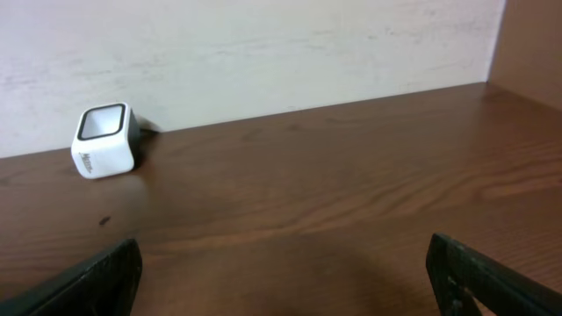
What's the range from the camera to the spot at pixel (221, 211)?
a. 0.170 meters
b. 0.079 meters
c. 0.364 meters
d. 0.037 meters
c.
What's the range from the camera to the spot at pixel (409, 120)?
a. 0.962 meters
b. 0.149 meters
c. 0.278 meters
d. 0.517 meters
d.
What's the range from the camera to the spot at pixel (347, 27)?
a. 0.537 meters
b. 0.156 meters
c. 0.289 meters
a.
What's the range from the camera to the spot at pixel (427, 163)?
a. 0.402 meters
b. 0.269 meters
a.
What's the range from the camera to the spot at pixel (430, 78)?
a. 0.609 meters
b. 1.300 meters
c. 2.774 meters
a.
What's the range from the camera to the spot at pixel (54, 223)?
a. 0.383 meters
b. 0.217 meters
a.
